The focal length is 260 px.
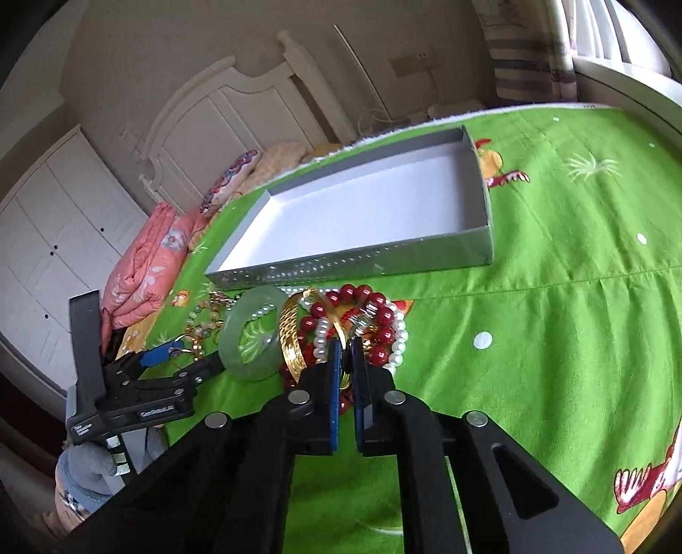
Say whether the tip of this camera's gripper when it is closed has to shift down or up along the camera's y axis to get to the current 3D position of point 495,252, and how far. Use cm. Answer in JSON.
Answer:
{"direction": "up", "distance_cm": 5.5}

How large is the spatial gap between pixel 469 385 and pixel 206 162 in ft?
5.14

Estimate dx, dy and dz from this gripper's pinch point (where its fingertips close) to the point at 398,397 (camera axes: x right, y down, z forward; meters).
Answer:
(0.017, 0.000, -0.053)

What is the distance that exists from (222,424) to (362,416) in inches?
1.68

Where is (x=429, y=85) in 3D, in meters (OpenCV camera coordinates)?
(0.322, -0.734, 0.744)

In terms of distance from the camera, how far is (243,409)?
0.17 m

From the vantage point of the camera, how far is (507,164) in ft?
0.63

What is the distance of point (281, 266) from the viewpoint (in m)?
0.21

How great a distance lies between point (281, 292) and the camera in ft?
0.72

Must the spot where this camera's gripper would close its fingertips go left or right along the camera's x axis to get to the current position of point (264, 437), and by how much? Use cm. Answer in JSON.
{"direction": "left", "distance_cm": 2.2}

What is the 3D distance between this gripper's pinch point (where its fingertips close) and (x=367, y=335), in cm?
2.6

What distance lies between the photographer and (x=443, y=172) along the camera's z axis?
22.9cm

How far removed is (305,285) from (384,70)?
967mm

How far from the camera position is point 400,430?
0.07 m

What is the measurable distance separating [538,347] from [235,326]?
225 millimetres

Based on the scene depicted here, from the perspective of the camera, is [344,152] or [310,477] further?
[344,152]

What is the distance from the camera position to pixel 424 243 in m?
0.15

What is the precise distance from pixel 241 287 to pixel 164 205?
123.8 cm

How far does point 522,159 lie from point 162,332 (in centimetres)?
50.1

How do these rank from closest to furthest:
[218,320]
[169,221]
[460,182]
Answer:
[460,182] < [218,320] < [169,221]

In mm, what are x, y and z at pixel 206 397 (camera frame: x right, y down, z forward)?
(-121, 103, 194)

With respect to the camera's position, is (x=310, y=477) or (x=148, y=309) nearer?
(x=310, y=477)

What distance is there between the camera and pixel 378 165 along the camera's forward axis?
28.6 cm

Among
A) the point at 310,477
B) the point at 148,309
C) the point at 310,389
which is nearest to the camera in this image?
the point at 310,389

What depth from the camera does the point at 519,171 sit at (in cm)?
17.7

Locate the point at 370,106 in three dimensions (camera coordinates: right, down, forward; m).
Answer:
(0.110, -0.697, 0.873)
